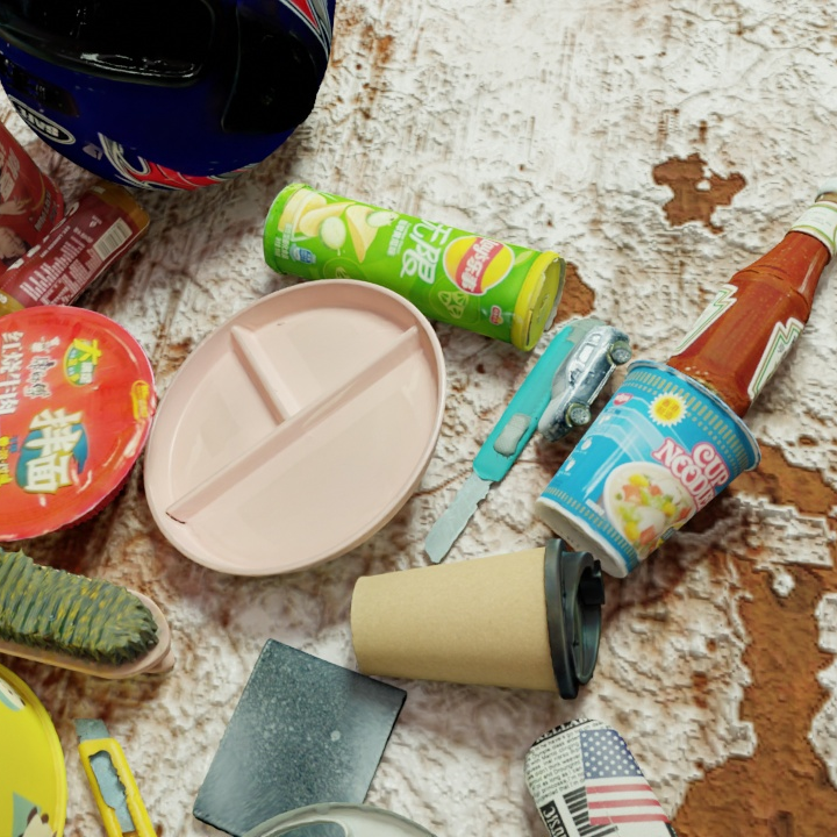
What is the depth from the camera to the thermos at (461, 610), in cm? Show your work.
Opposite edges: (352, 594), (601, 623)
Actual size across the line of sight ≈ 14.9 cm
Size in pixels = √((601 - 352)² + (623 - 594)²) = 251 px
Focal length ≈ 1070 px
Distance = focal length · actual size / size in pixels = 1070 · 14.9 / 251 = 63.5 cm
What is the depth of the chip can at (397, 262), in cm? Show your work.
Opposite edges: (264, 226), (558, 306)
Actual size across the line of sight ≈ 22.4 cm
Size in pixels = √((558 - 264)² + (306 - 226)²) = 305 px
Distance = focal length · actual size / size in pixels = 1070 · 22.4 / 305 = 78.6 cm
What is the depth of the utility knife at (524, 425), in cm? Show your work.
Opposite edges: (591, 317), (428, 561)
Actual size across the line of sight ≈ 20.0 cm
Size in pixels = √((591 - 428)² + (561 - 317)²) = 293 px
Distance = focal length · actual size / size in pixels = 1070 · 20.0 / 293 = 73.0 cm
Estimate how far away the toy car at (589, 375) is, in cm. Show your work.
Opposite edges: (616, 328), (545, 440)
Actual size across the line of sight ≈ 8.9 cm
Size in pixels = √((616 - 545)² + (440 - 328)²) = 133 px
Distance = focal length · actual size / size in pixels = 1070 · 8.9 / 133 = 71.6 cm
